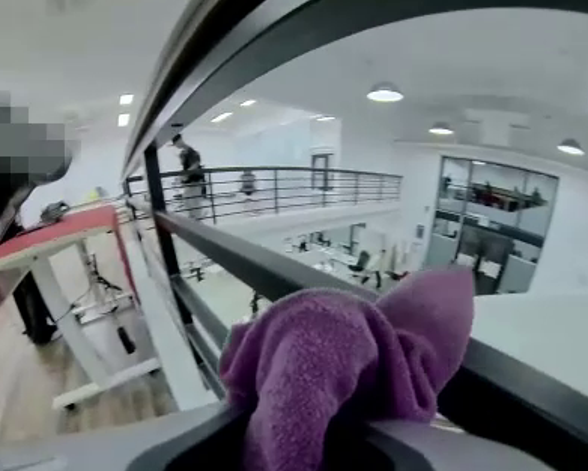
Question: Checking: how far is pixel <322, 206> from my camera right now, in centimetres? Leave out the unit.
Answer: 541.2

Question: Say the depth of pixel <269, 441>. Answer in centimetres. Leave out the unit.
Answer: 6.4

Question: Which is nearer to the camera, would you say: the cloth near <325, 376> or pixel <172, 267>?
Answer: cloth near <325, 376>

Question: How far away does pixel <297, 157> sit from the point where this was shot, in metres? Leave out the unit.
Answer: 6.425

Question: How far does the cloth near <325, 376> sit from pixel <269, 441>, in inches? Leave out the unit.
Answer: 1.4

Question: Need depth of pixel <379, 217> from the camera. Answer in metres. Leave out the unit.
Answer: 6.510

